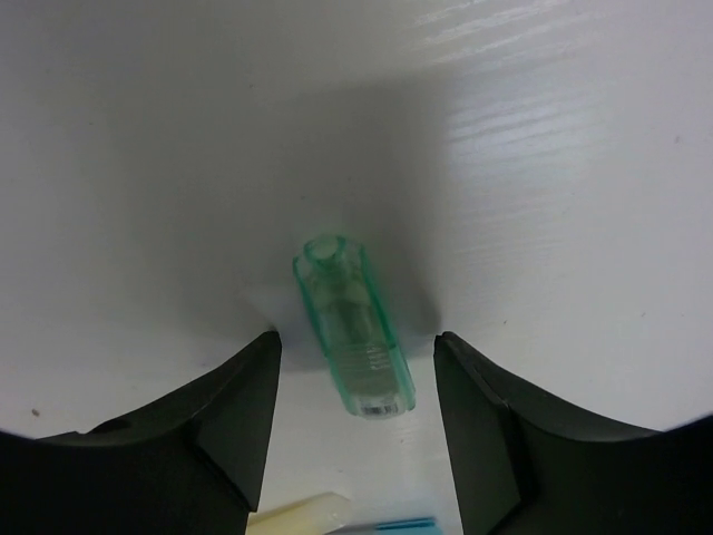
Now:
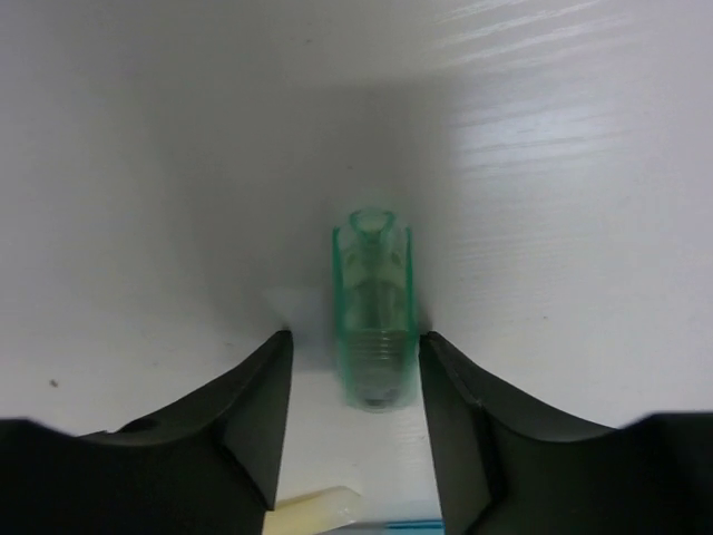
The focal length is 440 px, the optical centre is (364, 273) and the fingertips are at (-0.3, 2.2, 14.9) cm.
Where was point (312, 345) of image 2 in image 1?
[304, 345]
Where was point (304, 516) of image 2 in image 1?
[292, 523]
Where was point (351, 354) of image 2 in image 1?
[338, 366]
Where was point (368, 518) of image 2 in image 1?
[357, 522]
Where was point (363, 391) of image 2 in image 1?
[358, 399]
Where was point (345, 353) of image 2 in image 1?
[334, 364]
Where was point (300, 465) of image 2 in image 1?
[286, 473]
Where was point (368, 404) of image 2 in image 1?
[363, 411]
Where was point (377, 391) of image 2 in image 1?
[372, 399]
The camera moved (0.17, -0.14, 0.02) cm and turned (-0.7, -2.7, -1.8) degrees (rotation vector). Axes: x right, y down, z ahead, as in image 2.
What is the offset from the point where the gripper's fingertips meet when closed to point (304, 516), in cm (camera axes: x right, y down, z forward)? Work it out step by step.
Same point in image 1: (292, 523)
Lens distortion: small
Corrected for the turn = (292, 523) rotated by (0.7, 2.7, 1.8) degrees = (306, 512)
Shift in y = 512 − 516 = -4 px, too small to triangulate
Depth ≈ 25.2 cm
Right of the camera ≈ -3.5 cm
Down from the camera ≈ 14.1 cm
Offset = (right, down, depth) − fingertips = (-3.5, 14.1, 25.2) − (-0.3, 2.2, 14.9) = (-3.2, 11.9, 10.3) cm
Between the fingers? no
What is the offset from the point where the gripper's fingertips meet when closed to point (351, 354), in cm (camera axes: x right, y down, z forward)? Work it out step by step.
Same point in image 1: (338, 366)
Lens distortion: small
Corrected for the turn = (338, 366) rotated by (0.7, 2.7, 1.8) degrees = (356, 360)
Shift in y = 360 − 354 = 6 px, too small to triangulate
Depth ≈ 13.1 cm
Right of the camera = (x − centre x) × depth / focal length = (351 − 364) × 13.1 / 440 = -0.4 cm
Down from the camera = (y − centre y) × depth / focal length = (354 − 273) × 13.1 / 440 = 2.4 cm
Offset = (right, down, depth) − fingertips = (-0.4, 2.4, 13.1) − (-0.3, 2.2, 14.9) = (-0.1, 0.2, -1.8) cm
Between the fingers? maybe
